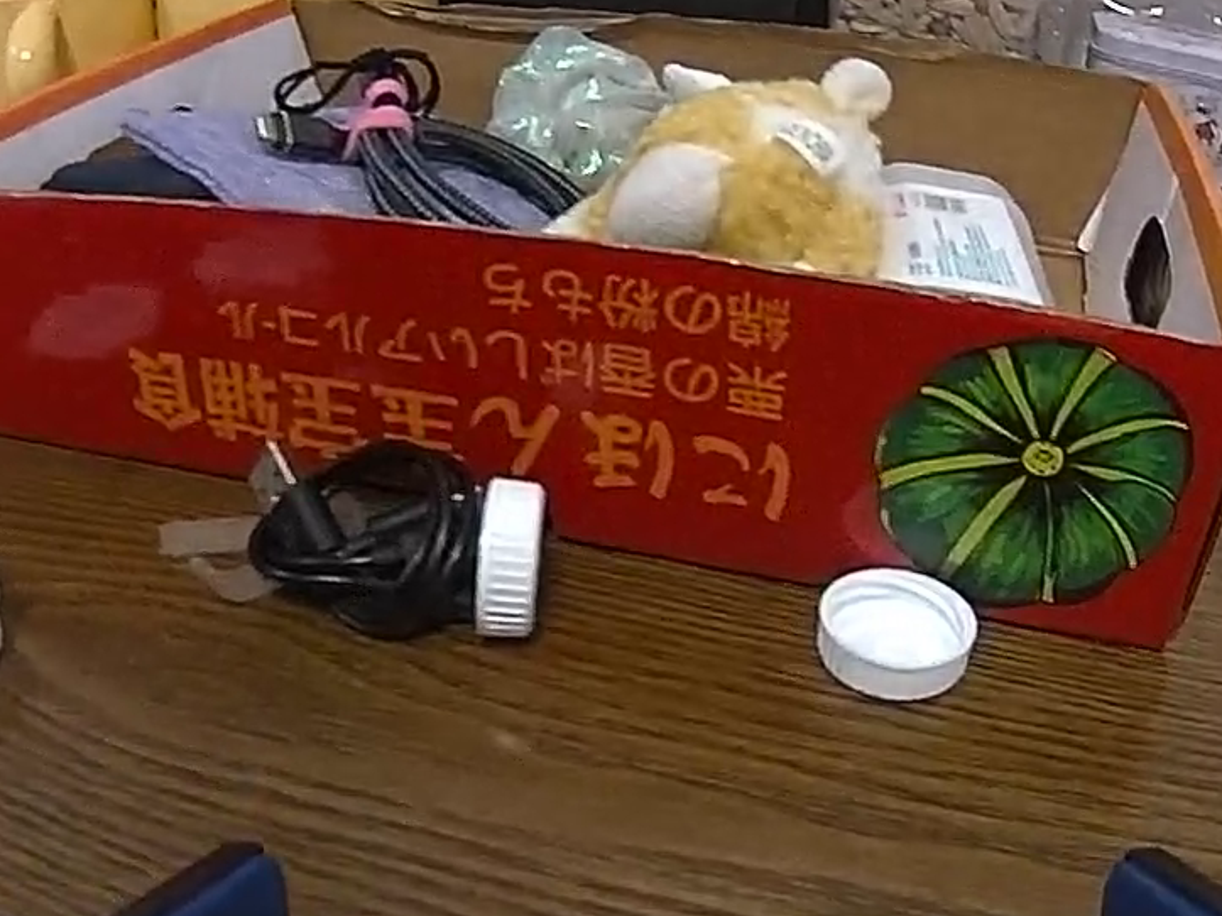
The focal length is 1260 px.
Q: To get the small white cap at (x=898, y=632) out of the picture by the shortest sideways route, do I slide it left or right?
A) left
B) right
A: B) right
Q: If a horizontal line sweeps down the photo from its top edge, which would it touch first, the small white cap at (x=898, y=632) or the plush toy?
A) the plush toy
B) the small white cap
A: A) the plush toy
